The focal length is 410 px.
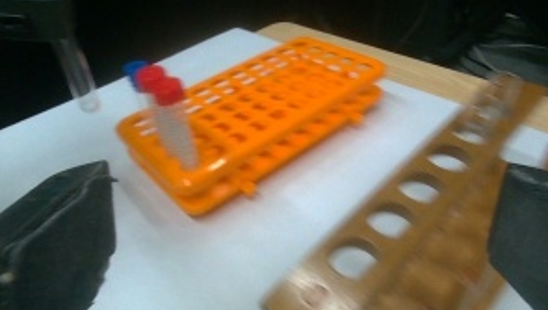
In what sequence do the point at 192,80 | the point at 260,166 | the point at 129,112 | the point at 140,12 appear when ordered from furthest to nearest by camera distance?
the point at 140,12 > the point at 192,80 > the point at 129,112 > the point at 260,166

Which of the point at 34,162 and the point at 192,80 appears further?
the point at 192,80

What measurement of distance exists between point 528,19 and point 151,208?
1.931 m

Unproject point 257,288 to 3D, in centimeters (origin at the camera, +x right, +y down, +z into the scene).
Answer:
(-1.2, 9.0, 27.2)

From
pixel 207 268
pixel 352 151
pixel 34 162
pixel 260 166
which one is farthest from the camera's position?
pixel 34 162

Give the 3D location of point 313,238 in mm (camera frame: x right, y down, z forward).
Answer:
(29, 62, 302)

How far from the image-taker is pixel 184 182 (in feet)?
0.957

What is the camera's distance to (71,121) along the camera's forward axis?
1.534 ft

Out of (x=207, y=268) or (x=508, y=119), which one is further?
(x=207, y=268)

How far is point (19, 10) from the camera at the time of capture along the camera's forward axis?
0.672ft

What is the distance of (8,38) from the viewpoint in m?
0.210

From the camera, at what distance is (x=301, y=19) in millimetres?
1646

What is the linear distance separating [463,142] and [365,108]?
0.561 ft

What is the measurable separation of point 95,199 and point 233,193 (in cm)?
26.5

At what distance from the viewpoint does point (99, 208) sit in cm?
8.3

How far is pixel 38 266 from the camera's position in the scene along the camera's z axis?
0.208ft

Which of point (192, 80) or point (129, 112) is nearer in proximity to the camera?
point (129, 112)

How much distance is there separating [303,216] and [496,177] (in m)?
0.149

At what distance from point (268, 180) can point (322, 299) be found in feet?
0.632

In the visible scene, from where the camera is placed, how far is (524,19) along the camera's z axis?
5.802 feet

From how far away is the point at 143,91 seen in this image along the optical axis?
27.3cm

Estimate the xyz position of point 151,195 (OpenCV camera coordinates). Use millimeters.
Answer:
(-109, 36, 354)

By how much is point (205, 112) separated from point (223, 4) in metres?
1.095
